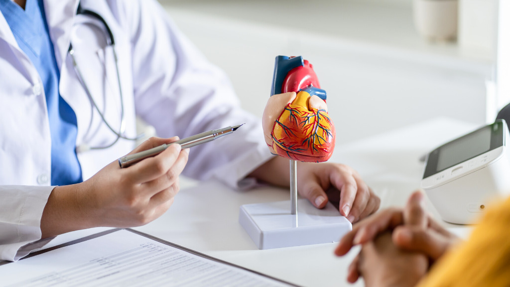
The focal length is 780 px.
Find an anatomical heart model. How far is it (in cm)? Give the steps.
Location: (298, 114)
Endpoints: (288, 57), (306, 160)
Span in the image = √((306 - 288)² + (160 - 57)²) = 105 px
True span ≈ 11.6 cm
Depth = focal length · true span / span in the image = 780 · 11.6 / 105 = 86.2 cm
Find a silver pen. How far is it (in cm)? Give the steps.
Location: (181, 142)
Endpoints: (119, 162), (243, 124)
Span in the image = √((243 - 119)² + (162 - 124)²) = 130 px
True span ≈ 14.0 cm
Depth = focal length · true span / span in the image = 780 · 14.0 / 130 = 84.0 cm
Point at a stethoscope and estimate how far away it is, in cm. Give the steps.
Location: (87, 91)
Endpoints: (90, 10), (111, 145)
Span in the image = √((111 - 90)² + (145 - 10)²) = 137 px
True span ≈ 19.4 cm
Depth = focal length · true span / span in the image = 780 · 19.4 / 137 = 110.5 cm
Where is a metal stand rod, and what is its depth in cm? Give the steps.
Location: (293, 187)
Endpoints: (293, 160), (294, 214)
Span in the image = √((294 - 293)² + (214 - 160)²) = 54 px
True span ≈ 6.3 cm
Depth = focal length · true span / span in the image = 780 · 6.3 / 54 = 91.0 cm
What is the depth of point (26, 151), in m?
1.012
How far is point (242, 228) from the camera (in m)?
0.941
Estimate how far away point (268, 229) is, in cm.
88.2
